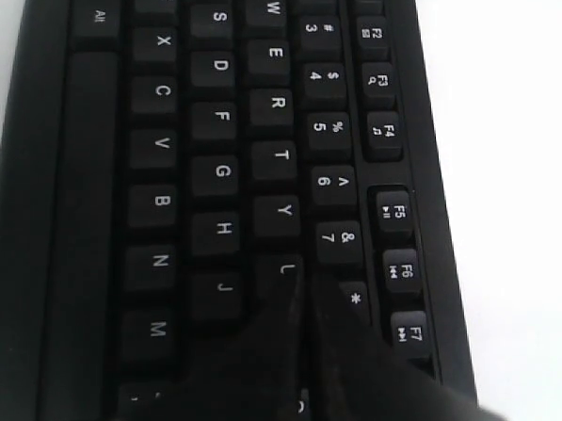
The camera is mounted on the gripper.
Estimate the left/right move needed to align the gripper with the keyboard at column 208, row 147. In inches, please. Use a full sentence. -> I need to move sideways to line up with the keyboard at column 208, row 147, and the move is 1.2 inches to the left.
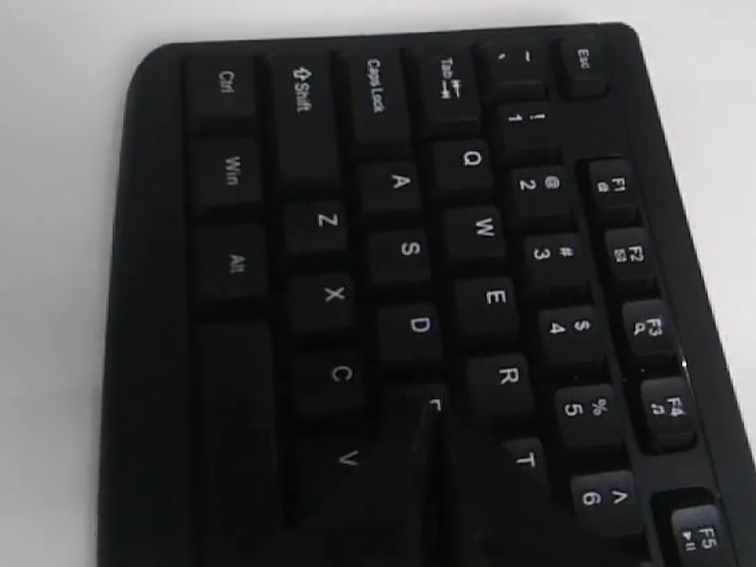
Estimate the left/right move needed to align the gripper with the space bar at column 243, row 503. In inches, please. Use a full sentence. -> I need to move sideways to line up with the space bar at column 243, row 503, and the move is 1.6 inches to the left.
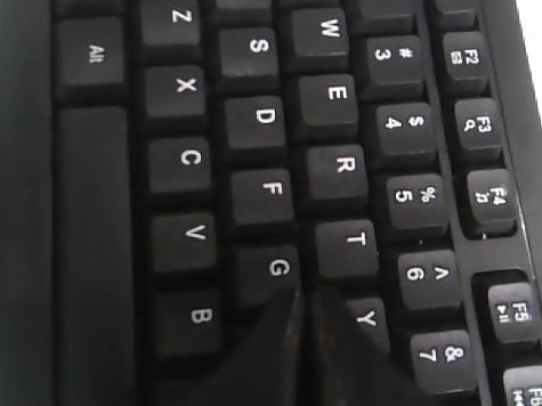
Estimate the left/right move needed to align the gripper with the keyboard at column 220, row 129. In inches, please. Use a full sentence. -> I need to move sideways to line up with the keyboard at column 220, row 129, and the move is 0.8 inches to the left.
